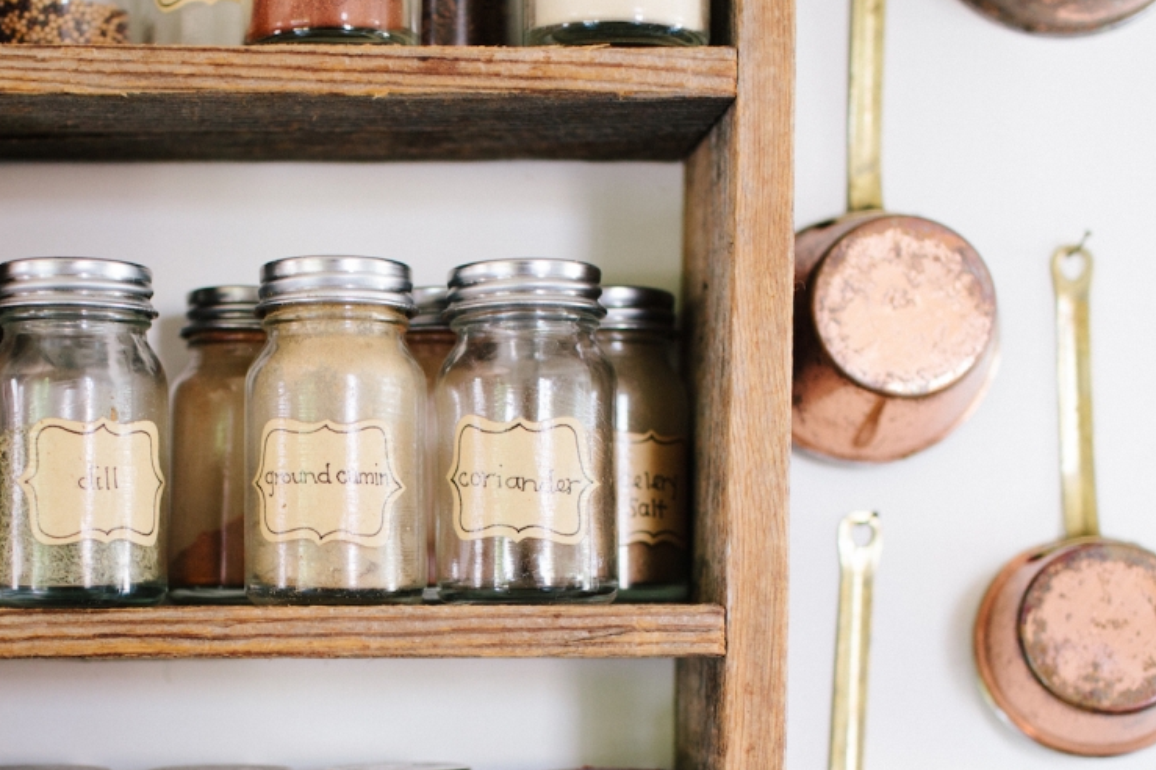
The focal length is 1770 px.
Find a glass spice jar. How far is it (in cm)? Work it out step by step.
Position in the image: (74, 437)
Endpoints: (74, 260), (74, 606)
Span in pixels = 606 − 260 = 346 px
True span ≈ 10.2 cm
Distance = focal length × true span ÷ span in pixels = 1770 × 10.2 ÷ 346 = 52.2 cm
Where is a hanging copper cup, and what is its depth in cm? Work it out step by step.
Position in the image: (1089, 597)
Endpoints: (1062, 246), (1100, 753)
Span in pixels = √((1100 − 1062)² + (753 − 246)²) = 508 px
True span ≈ 17.0 cm
Distance = focal length × true span ÷ span in pixels = 1770 × 17.0 ÷ 508 = 59.2 cm
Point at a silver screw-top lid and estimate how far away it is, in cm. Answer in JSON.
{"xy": [74, 284], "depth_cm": 52.9}
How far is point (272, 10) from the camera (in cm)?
52.1
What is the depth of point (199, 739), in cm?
60.5
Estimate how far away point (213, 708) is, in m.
0.606
